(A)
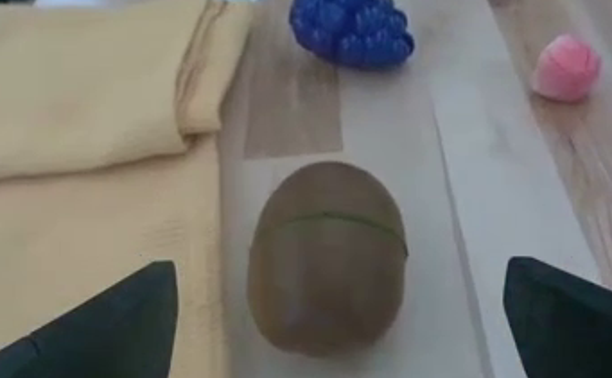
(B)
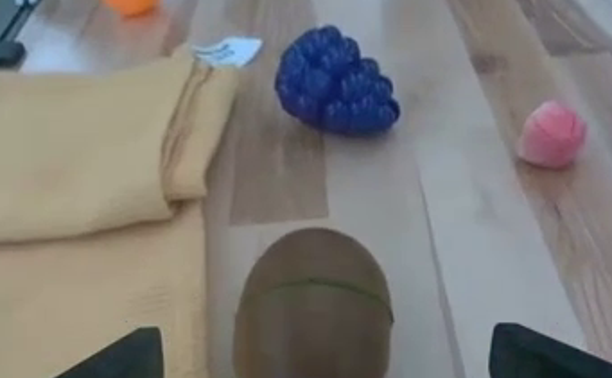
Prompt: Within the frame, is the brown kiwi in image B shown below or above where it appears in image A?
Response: below

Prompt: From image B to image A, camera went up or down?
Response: down

